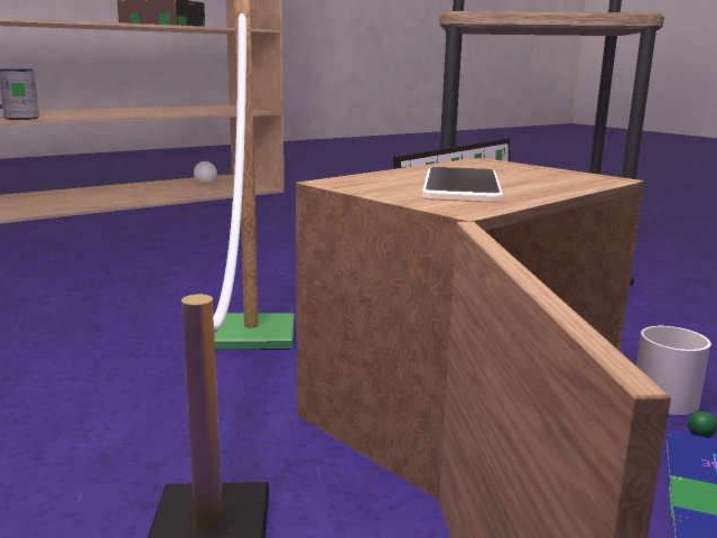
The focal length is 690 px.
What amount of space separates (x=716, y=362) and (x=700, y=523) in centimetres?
39.0

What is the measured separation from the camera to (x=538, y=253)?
810 millimetres

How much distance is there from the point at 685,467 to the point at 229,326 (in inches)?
22.50

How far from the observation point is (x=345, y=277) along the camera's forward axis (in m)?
0.635

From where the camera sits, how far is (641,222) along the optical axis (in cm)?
166.4

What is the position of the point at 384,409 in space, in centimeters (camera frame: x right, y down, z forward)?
(2.4, 12.9, 63.1)

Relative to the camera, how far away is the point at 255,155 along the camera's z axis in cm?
203.1

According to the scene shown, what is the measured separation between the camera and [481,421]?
45.8 cm

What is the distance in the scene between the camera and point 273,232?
1.499 m

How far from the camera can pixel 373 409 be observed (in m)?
0.642

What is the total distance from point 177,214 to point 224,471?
3.628 ft

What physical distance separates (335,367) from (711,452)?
0.370 meters

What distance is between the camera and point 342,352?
2.165 feet

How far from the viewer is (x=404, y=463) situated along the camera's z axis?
624 millimetres

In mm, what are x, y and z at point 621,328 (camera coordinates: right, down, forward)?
(287, 66, 757)

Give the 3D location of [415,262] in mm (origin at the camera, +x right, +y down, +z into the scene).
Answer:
(47, -5, 568)

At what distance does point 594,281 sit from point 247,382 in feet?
1.353

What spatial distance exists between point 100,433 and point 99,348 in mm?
224
